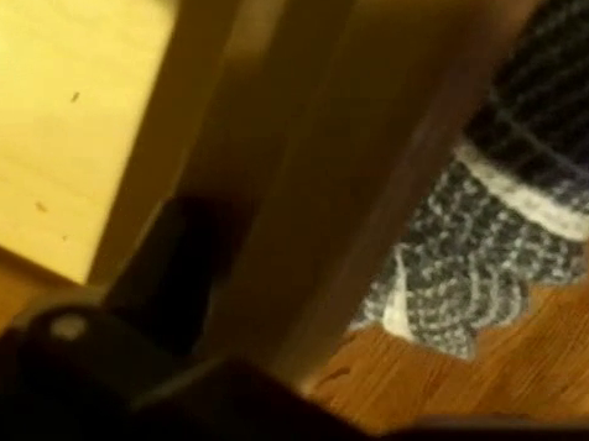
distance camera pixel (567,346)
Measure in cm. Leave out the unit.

121.1

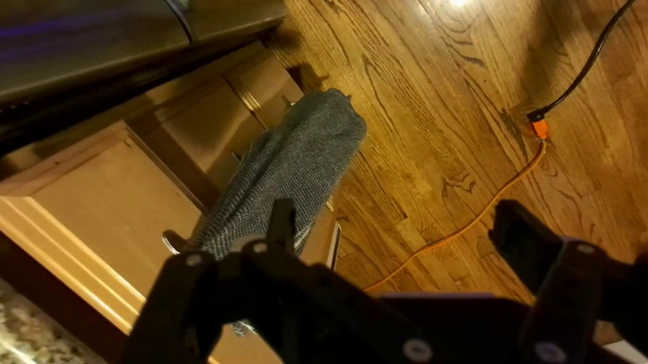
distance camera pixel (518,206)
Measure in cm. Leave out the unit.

14.7

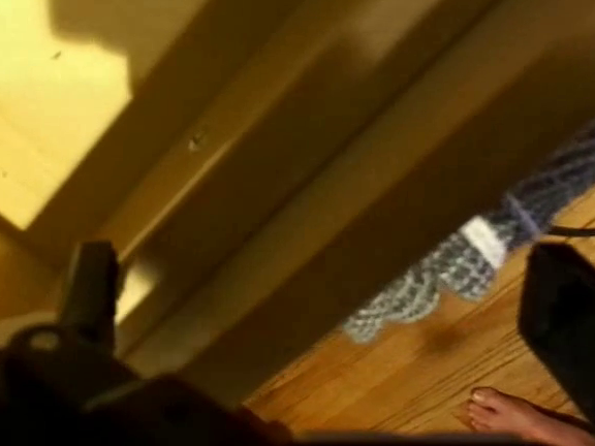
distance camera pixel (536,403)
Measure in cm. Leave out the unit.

128.3

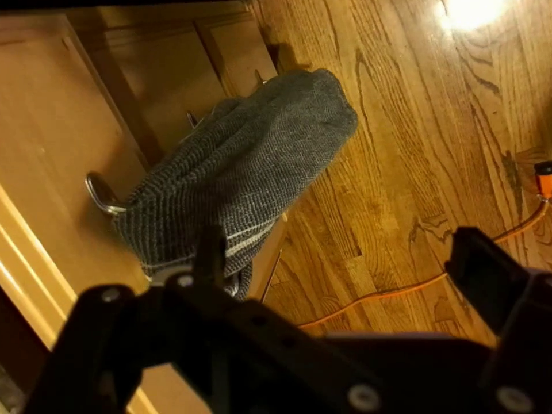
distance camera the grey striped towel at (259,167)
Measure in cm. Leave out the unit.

35.2

